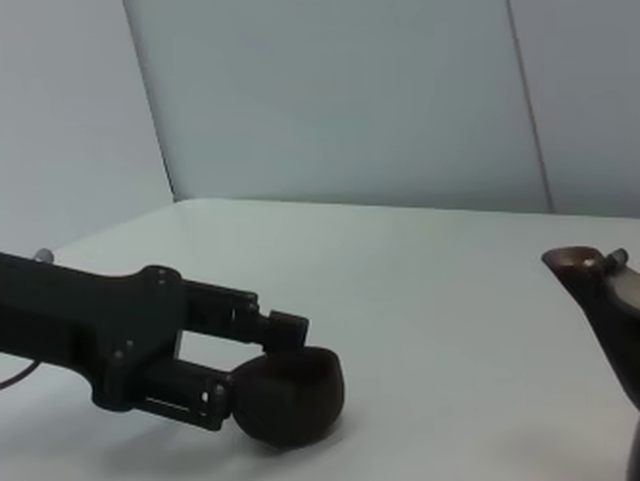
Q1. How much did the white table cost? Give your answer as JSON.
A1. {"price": null, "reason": "I can't tell the price from what I see"}

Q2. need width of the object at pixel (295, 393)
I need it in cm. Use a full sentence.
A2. A grasp on the object at pixel (295, 393) requires a jaw opening of about 4.7 centimetres.

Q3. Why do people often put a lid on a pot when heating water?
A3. To trap heat so it boils sooner.

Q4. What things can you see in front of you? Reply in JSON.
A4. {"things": ["black robot arm with a two-fingered gripper", "dark rounded cup-like object", "white table", "pale wall panels", "dark object with a brown spout-like tip, partly in view"]}

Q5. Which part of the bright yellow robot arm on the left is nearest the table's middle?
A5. The arm is black, not yellow; its gripper fingers.

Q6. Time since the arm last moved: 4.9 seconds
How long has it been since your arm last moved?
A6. It has been 4.9 seconds since my arm last moved.

